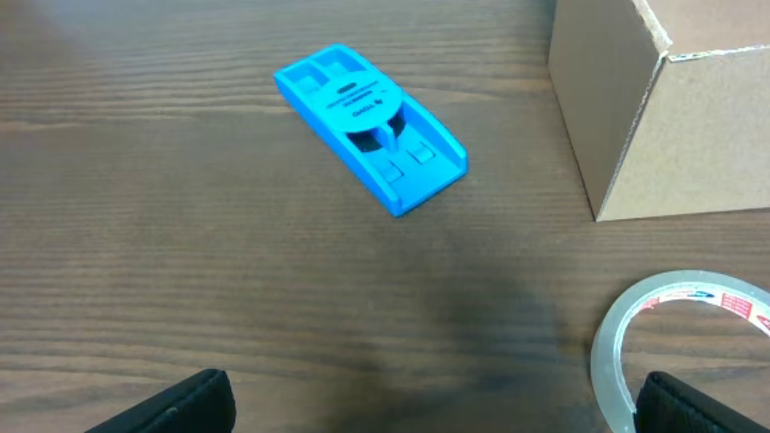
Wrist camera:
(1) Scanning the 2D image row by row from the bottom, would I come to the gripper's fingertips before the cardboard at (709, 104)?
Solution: yes
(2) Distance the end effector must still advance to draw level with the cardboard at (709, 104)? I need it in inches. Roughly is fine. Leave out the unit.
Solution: 4
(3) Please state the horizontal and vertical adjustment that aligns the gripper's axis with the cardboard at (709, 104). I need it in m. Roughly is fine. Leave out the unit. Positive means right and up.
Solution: [0.11, 0.05]
